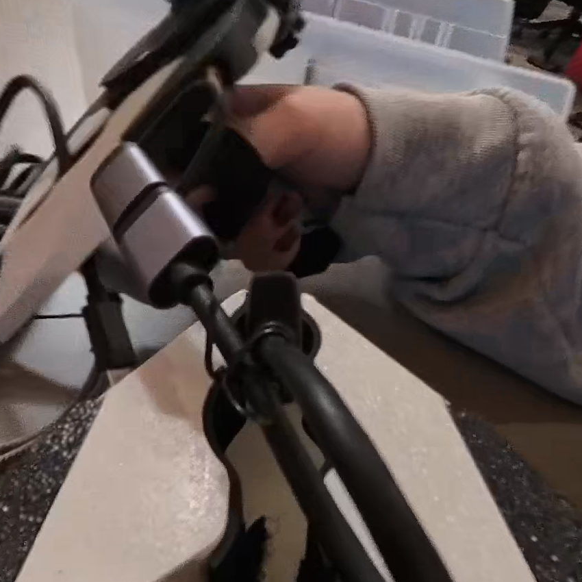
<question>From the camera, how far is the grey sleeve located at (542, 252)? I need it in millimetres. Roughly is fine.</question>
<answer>Estimated at 255 mm.</answer>
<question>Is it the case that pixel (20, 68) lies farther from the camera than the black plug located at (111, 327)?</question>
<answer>Yes.</answer>
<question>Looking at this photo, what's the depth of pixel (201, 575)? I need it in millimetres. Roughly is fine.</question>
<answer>Looks like 64 mm.</answer>
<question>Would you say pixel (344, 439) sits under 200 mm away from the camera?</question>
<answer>Yes.</answer>
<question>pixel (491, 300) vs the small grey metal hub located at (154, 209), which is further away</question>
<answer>Pixel (491, 300) lies farther out.</answer>
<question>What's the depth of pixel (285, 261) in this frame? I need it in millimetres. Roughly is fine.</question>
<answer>That's 242 mm.</answer>
